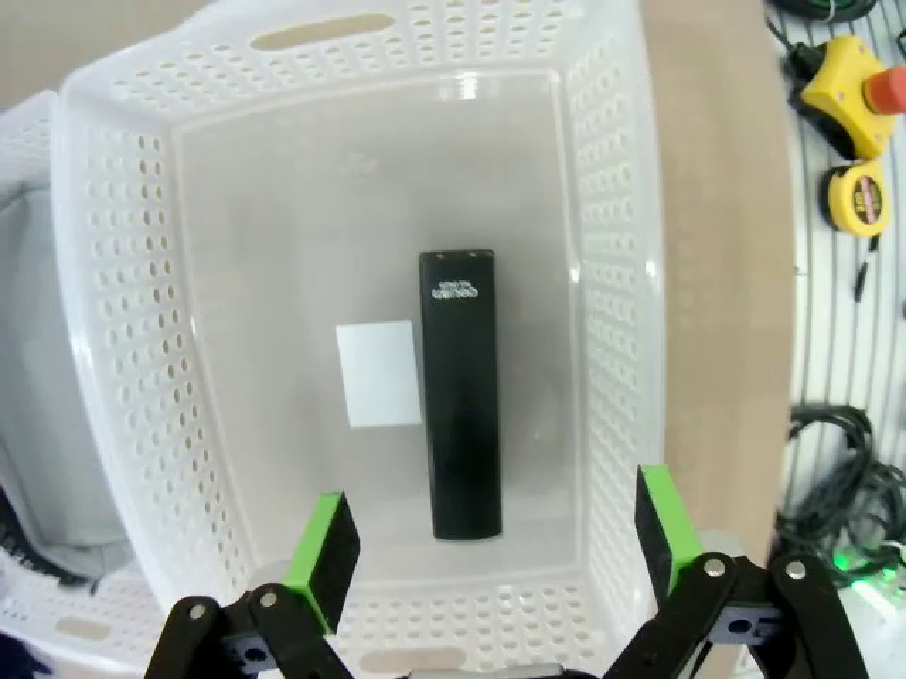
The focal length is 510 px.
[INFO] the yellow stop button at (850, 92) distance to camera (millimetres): 270
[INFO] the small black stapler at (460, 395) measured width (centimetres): 2.9
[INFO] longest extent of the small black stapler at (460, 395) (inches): 4.4
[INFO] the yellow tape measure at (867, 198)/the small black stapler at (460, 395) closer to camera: small black stapler
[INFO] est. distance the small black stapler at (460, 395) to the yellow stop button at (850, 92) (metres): 0.373
